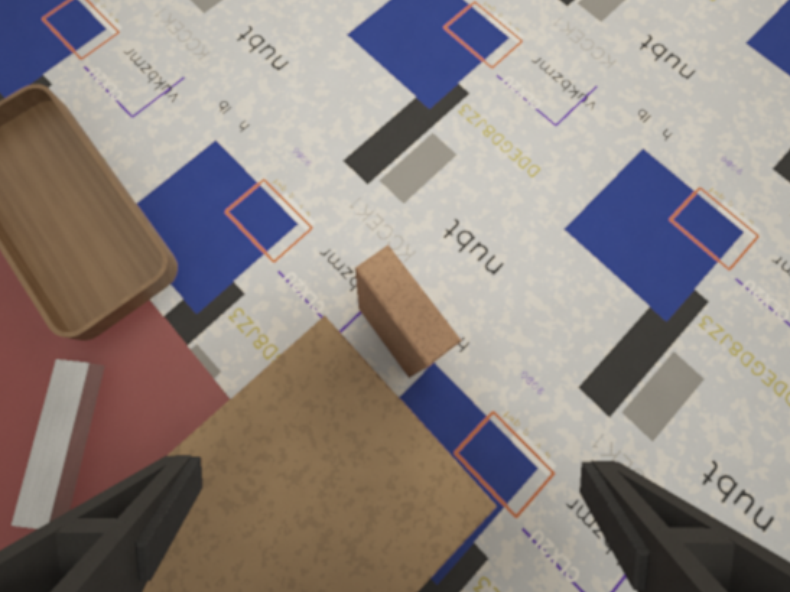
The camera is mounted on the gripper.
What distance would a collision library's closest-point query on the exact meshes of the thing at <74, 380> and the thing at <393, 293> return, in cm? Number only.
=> 11.4
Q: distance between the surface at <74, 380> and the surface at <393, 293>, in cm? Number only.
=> 14.6
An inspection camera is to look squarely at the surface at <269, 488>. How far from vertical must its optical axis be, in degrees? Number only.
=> 0
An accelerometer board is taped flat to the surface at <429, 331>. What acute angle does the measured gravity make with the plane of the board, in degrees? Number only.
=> 90
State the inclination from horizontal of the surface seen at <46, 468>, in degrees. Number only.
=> 0
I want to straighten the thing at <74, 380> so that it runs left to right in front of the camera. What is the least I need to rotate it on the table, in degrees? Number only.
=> 84
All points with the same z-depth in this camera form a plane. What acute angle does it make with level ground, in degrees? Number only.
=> 11
